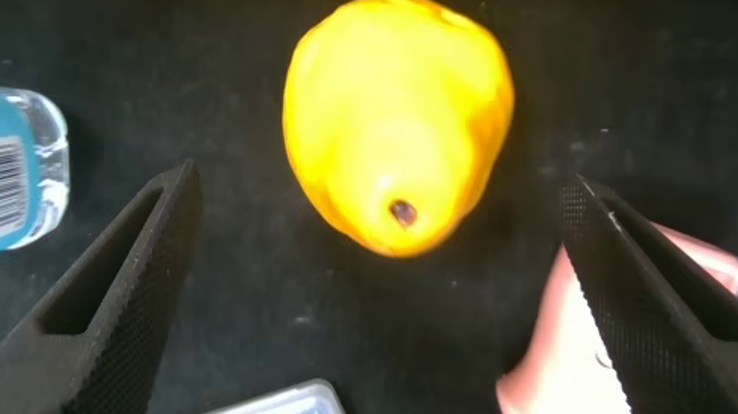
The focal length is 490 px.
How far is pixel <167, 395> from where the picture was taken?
It's roughly 20.1 cm from the lens.
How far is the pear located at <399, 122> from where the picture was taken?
It's roughly 10.2 cm from the lens.
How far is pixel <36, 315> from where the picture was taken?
It's roughly 8.2 cm from the lens.
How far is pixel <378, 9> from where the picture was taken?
It's roughly 12.2 cm from the lens.
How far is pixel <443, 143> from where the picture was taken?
It's roughly 10.1 cm from the lens.
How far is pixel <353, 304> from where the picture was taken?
It's roughly 19.0 cm from the lens.
